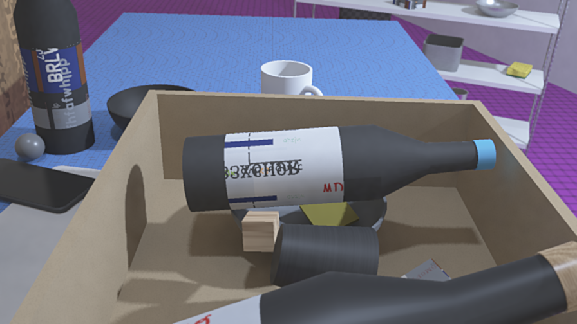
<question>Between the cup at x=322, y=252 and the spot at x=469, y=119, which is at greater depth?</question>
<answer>spot at x=469, y=119</answer>
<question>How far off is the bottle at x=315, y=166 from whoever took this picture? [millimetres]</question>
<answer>517</answer>
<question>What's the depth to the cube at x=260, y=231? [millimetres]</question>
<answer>492</answer>
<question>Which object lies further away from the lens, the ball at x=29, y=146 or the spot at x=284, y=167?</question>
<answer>ball at x=29, y=146</answer>
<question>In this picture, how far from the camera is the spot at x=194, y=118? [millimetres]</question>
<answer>669</answer>
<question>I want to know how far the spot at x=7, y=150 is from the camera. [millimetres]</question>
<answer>768</answer>
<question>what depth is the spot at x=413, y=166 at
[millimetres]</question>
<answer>530</answer>
